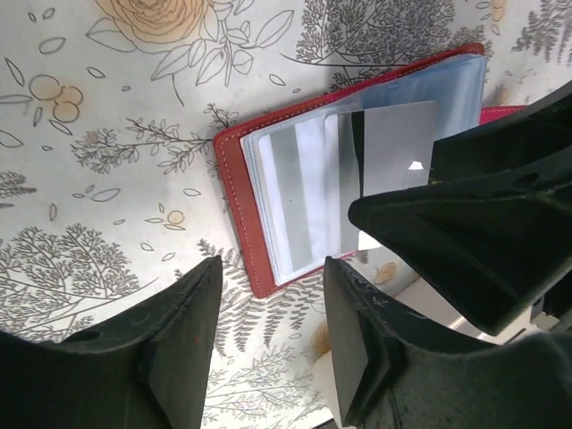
(1) Camera-to-point (79,29) range? [cm]
Solution: 12.7cm
(2) Depth check: which is nearer the camera, point (217,138) or point (492,111)?
Solution: point (217,138)
(3) Depth check: is point (533,206) in front of point (448,95) from the camera's point of view?
Solution: yes
(4) Estimate depth: point (90,319). [cm]
Solution: 18.1cm
